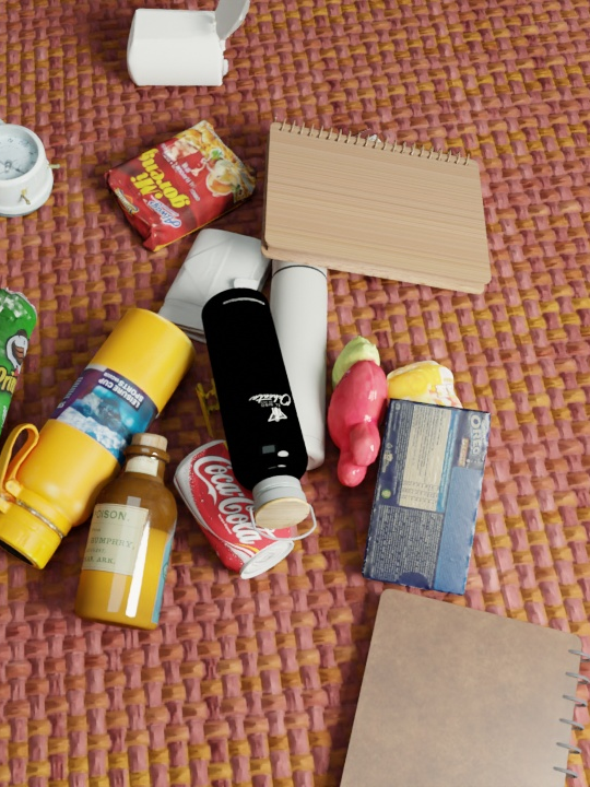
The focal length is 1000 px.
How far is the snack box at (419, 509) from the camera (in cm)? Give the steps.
Endpoints: (444, 406), (415, 587)
True span: about 14.9 cm
Apparent span = sqrt((444 - 415)^2 + (587 - 406)^2) = 183 px
Distance = focal length * true span / apparent span = 1000 * 14.9 / 183 = 81.4 cm
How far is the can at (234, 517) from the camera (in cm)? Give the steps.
Endpoints: (187, 454), (271, 568)
True span: about 11.7 cm
Apparent span = sqrt((271 - 187)^2 + (568 - 454)^2) = 142 px
Distance = focal length * true span / apparent span = 1000 * 11.7 / 142 = 82.4 cm
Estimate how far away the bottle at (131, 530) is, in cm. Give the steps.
Endpoints: (149, 432), (114, 624)
True span: about 15.8 cm
Apparent span = sqrt((149 - 114)^2 + (624 - 432)^2) = 195 px
Distance = focal length * true span / apparent span = 1000 * 15.8 / 195 = 81.0 cm
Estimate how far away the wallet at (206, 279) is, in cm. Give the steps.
Endpoints: (243, 234), (189, 337)
True span: about 11.0 cm
Apparent span = sqrt((243 - 189)^2 + (337 - 234)^2) = 116 px
Distance = focal length * true span / apparent span = 1000 * 11.0 / 116 = 94.8 cm
